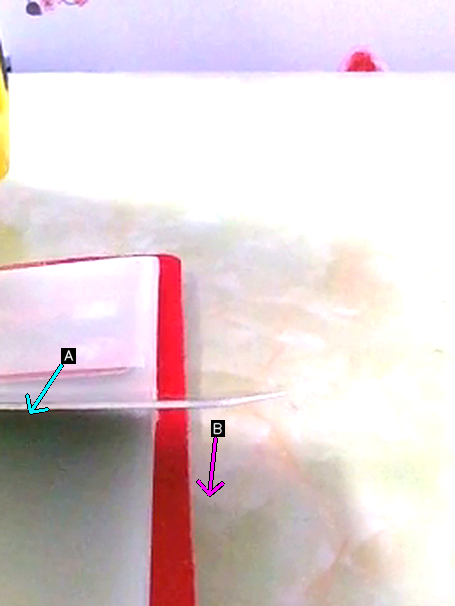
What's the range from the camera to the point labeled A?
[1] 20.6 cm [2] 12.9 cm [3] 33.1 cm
[2] 12.9 cm
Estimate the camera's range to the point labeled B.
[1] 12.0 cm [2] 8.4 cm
[1] 12.0 cm
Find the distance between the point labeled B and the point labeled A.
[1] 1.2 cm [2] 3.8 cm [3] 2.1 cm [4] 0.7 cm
[2] 3.8 cm
